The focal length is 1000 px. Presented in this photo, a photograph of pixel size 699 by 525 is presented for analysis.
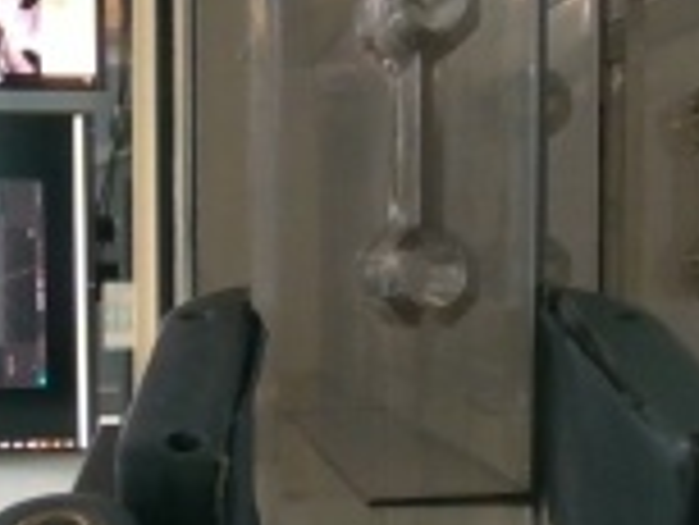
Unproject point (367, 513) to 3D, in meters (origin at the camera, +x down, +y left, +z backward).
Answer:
(0.026, -0.002, -0.101)

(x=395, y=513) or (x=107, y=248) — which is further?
(x=107, y=248)

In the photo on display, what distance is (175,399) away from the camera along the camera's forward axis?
0.272 feet

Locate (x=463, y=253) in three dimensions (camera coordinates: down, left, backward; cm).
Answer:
(-0.1, -1.2, -10.3)

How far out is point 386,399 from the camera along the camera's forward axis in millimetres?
102

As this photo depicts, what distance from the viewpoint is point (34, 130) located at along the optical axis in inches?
66.41

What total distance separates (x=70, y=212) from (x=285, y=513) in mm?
1680

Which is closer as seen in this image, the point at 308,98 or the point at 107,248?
the point at 308,98

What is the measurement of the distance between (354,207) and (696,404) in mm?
38

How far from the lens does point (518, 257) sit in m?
0.104

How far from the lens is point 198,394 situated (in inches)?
3.32

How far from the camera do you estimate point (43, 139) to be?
1.690 meters

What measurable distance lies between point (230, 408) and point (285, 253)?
22 mm

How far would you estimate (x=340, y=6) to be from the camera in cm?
10.0

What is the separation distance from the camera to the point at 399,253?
0.102 metres

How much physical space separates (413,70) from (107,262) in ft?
5.453

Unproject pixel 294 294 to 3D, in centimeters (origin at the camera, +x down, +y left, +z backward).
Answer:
(0.3, 0.6, -10.0)

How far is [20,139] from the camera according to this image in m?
1.687

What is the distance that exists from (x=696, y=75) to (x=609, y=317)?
8.4 centimetres
